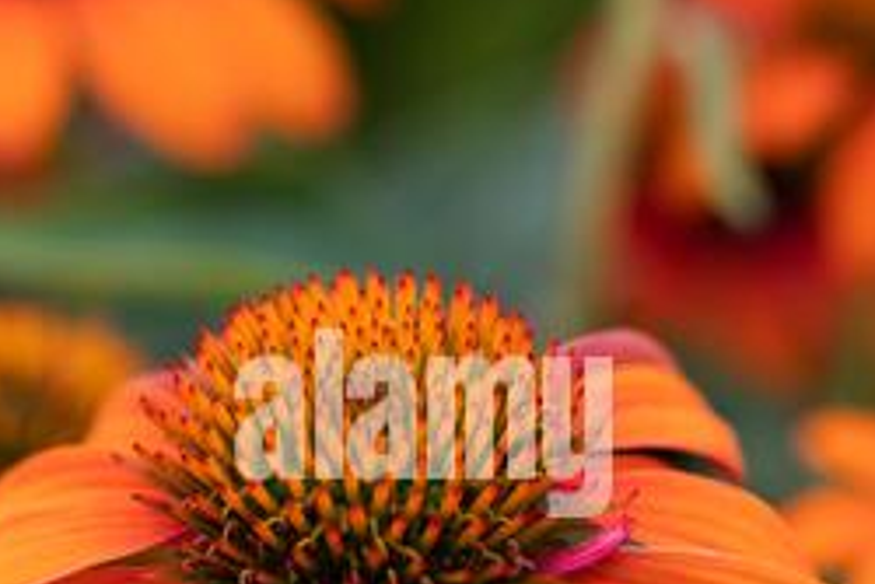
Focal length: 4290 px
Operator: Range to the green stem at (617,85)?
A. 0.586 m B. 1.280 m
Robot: A
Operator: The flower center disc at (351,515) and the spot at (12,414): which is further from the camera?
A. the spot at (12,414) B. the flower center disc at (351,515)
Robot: A
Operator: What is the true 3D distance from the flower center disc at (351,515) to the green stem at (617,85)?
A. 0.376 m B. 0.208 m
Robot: B
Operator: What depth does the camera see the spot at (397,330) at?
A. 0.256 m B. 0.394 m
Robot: B
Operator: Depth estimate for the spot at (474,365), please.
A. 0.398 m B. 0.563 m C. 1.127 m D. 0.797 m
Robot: A
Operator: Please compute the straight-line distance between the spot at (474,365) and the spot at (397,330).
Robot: 0.009 m
